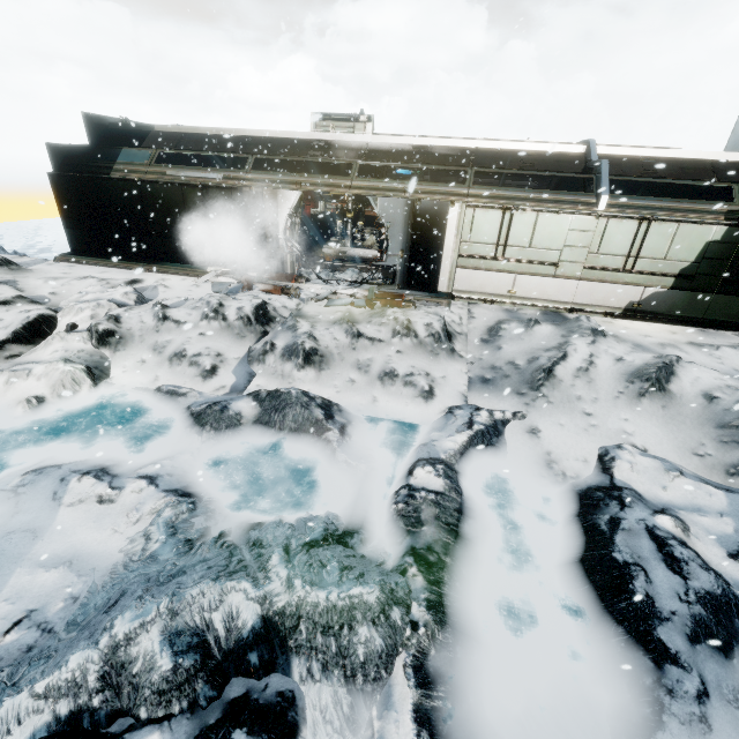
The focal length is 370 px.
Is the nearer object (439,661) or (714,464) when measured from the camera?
(439,661)

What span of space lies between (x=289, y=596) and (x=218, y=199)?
12.2 metres

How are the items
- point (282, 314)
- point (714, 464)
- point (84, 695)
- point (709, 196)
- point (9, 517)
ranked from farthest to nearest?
1. point (709, 196)
2. point (282, 314)
3. point (714, 464)
4. point (9, 517)
5. point (84, 695)

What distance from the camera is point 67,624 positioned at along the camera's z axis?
3848 mm

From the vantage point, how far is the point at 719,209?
10023 millimetres

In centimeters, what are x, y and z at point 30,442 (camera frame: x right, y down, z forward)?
(-617, 133, 673)

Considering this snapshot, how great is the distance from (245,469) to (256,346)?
11.3 feet

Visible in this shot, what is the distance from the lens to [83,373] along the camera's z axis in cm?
775

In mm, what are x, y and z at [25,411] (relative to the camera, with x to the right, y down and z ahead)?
(-6599, 810, 7098)

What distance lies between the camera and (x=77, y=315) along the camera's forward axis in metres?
9.23

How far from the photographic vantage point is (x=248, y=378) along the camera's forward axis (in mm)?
8438

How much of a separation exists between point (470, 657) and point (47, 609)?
4577 millimetres

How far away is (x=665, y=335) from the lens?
10.4 meters

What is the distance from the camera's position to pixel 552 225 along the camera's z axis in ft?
34.6

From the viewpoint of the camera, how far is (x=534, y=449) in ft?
22.8

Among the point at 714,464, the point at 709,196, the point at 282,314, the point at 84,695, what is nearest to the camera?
the point at 84,695

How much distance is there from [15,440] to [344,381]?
6.22 m

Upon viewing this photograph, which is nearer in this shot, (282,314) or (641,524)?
(641,524)

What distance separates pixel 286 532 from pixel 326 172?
1716 cm

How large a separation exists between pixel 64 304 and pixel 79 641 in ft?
32.0

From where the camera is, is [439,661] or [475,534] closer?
[439,661]

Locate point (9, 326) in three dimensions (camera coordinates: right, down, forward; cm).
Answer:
(-849, -102, 873)

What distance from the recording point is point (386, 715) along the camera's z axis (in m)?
3.35
